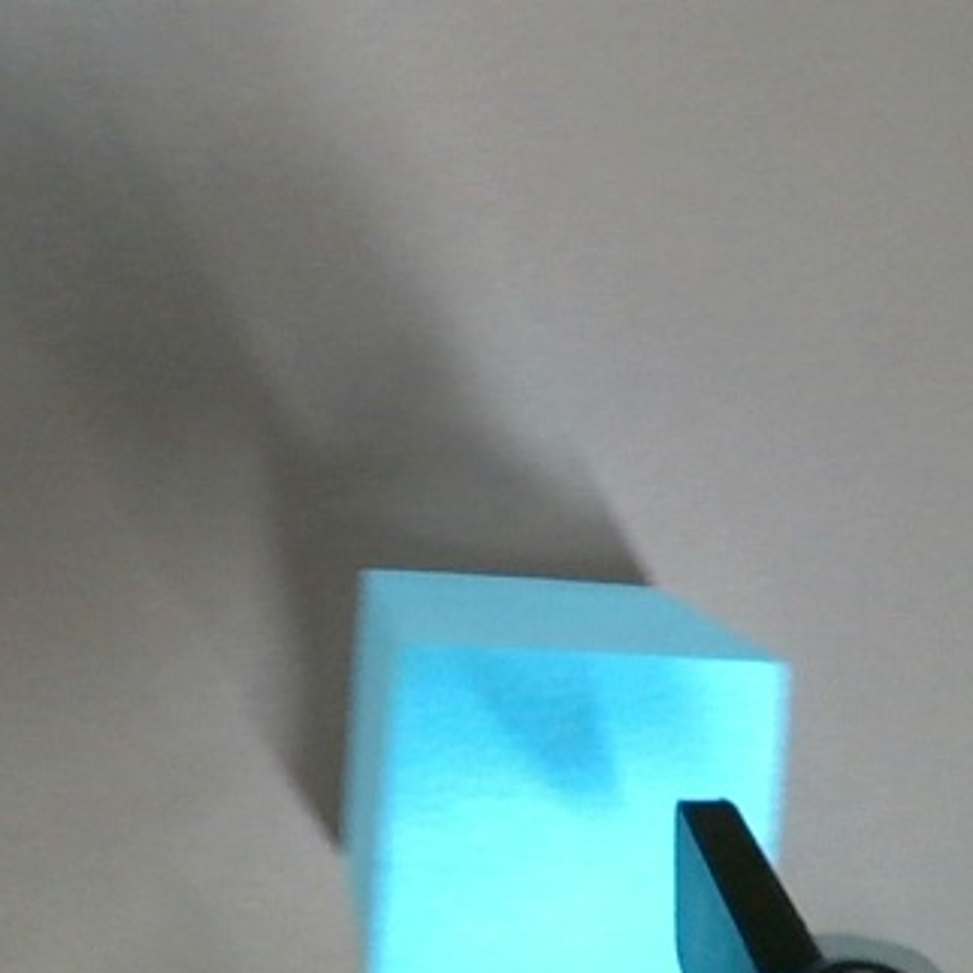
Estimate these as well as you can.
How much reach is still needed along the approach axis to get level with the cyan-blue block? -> Approx. 0.8 cm.
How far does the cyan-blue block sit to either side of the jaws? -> Just about 2.9 cm to the right.
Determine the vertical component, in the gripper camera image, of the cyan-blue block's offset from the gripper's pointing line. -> Go 1.1 cm up.
